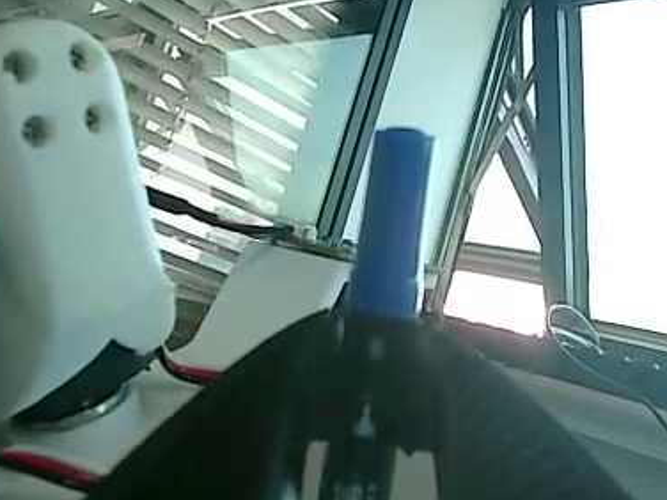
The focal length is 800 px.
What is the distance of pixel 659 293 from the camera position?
684 mm

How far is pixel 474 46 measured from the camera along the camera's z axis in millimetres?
797

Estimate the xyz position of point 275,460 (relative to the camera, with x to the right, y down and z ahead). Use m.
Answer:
(-0.007, 0.025, 0.099)

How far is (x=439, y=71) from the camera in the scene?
0.782 metres

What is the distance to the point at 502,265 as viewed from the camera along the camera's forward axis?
31.56 inches

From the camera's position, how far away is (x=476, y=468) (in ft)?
0.314

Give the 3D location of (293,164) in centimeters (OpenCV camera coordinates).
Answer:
(-3.9, -8.4, 78.6)

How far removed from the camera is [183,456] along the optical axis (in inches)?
3.87

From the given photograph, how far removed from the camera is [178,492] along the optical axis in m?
0.093

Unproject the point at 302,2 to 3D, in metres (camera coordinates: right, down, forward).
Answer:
(-0.030, -0.237, 0.760)

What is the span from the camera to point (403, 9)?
761mm

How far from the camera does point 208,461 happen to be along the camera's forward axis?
0.320 ft

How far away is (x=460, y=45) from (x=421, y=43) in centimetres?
4.7
